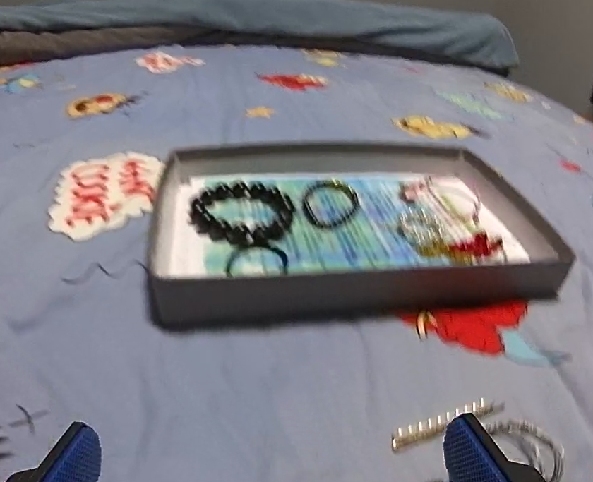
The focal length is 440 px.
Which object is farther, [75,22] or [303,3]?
[303,3]

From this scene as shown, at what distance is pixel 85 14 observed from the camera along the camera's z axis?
3.044 feet

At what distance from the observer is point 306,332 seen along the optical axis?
0.802 feet

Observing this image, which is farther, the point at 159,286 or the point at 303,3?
the point at 303,3

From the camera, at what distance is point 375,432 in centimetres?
19.0

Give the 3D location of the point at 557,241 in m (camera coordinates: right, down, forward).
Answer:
(0.204, -0.006, 0.298)

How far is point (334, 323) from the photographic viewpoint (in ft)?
0.827

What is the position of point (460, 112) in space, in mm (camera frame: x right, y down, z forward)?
(284, -230, 700)

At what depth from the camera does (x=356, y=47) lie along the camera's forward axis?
3.655ft

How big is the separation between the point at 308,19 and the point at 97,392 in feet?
3.707

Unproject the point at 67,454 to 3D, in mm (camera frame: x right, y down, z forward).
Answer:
(-54, 48, 82)

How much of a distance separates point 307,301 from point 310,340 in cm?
2.3

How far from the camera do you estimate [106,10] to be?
37.26 inches

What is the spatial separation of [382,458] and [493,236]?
240 mm

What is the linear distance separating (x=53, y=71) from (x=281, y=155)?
676 millimetres

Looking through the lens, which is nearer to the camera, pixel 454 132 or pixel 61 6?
pixel 454 132

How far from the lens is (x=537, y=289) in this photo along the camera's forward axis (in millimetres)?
283

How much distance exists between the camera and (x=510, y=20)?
6.707ft

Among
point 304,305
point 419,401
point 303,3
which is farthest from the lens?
point 303,3

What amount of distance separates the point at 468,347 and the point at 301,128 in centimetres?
37.9

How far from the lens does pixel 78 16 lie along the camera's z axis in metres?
0.921

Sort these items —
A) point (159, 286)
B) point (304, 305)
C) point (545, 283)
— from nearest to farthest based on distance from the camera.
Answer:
point (159, 286) < point (304, 305) < point (545, 283)

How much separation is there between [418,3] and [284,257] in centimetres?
243.8
